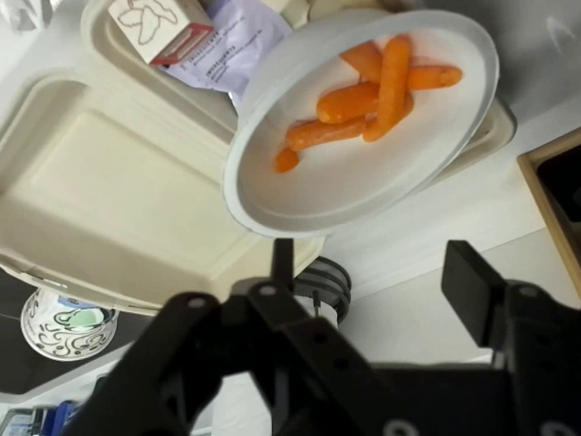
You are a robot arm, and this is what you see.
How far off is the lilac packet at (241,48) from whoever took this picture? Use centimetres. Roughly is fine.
25

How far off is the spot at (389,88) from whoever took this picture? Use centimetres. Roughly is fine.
25

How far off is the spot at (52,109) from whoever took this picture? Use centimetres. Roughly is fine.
27

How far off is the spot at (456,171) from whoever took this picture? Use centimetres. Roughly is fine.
32

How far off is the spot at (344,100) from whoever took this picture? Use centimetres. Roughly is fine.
26

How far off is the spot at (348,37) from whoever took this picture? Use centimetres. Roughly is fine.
17

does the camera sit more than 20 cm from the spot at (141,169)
yes

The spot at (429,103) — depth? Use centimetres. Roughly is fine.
27

